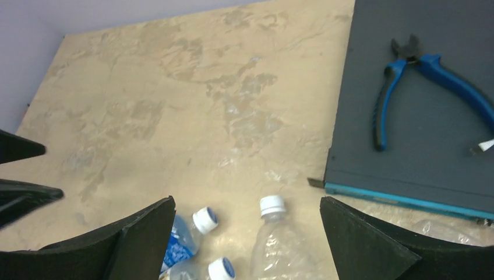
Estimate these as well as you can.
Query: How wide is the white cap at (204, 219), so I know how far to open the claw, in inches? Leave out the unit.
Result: 1.1
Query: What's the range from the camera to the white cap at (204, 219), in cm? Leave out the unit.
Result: 32.1
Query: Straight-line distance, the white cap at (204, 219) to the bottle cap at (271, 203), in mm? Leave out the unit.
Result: 89
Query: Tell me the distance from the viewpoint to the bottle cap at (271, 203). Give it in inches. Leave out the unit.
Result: 12.0
